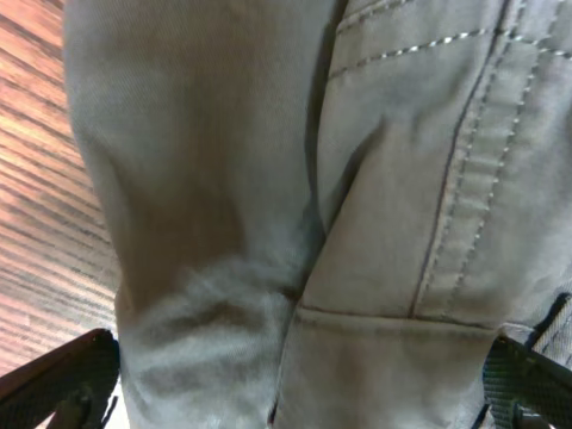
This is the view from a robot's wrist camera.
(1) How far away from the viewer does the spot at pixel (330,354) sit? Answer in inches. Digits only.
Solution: 3.6
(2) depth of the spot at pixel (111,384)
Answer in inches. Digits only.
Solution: 3.8
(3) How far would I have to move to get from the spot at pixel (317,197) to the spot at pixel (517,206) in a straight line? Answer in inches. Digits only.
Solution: 1.7
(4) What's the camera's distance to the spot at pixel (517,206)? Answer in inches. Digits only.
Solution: 3.1
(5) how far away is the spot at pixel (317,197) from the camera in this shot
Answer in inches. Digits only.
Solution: 3.5
